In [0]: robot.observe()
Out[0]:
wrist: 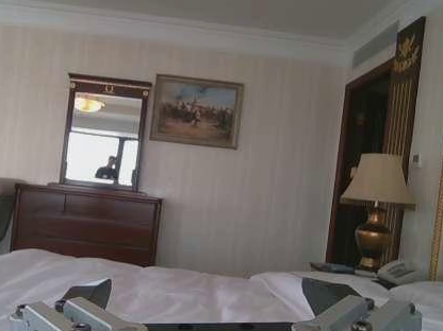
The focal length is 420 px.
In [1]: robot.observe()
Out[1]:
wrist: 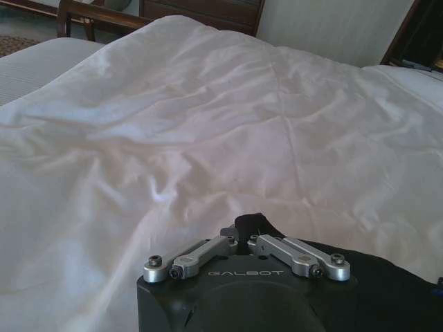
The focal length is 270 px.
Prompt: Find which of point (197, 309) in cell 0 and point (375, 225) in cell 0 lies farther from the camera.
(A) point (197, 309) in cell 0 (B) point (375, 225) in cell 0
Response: (B) point (375, 225) in cell 0

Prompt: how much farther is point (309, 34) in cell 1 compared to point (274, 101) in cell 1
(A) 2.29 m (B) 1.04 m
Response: (A) 2.29 m

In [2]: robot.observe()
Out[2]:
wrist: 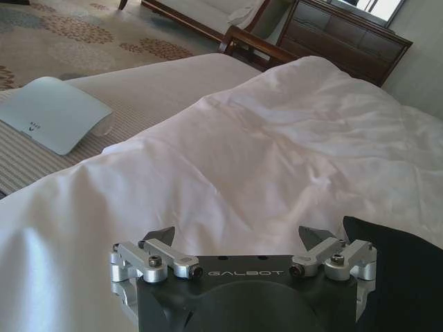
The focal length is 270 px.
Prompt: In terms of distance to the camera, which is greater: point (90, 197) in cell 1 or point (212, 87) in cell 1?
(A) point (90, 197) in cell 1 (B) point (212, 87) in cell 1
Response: (B) point (212, 87) in cell 1

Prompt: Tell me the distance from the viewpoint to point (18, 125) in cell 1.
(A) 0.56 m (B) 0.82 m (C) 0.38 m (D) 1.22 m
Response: (C) 0.38 m

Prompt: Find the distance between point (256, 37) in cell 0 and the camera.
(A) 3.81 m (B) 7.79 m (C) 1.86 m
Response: (A) 3.81 m

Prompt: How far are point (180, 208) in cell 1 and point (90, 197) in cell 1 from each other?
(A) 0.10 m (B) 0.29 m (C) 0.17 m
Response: (A) 0.10 m

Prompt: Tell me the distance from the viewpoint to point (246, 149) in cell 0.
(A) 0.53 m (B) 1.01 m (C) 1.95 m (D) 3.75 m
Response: (D) 3.75 m

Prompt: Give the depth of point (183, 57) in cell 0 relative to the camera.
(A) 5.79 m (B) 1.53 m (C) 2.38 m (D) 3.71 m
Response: (D) 3.71 m

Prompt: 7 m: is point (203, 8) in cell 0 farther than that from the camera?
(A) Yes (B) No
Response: (B) No

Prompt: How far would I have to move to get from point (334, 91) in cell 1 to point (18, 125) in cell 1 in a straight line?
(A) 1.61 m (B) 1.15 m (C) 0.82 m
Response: (C) 0.82 m

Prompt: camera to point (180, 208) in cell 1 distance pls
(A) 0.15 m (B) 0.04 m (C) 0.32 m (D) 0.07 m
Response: (C) 0.32 m

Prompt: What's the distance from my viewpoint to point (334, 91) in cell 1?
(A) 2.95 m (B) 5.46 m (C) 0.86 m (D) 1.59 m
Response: (C) 0.86 m

